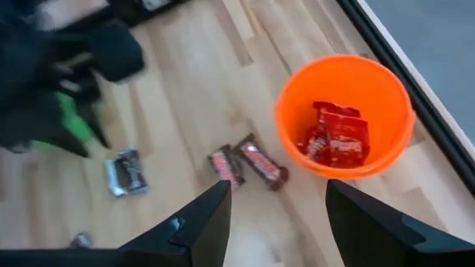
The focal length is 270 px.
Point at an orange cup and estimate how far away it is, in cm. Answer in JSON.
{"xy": [373, 87], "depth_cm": 33.7}
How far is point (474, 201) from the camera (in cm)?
35.8
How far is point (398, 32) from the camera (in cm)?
138.6
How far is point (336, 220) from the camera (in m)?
0.098
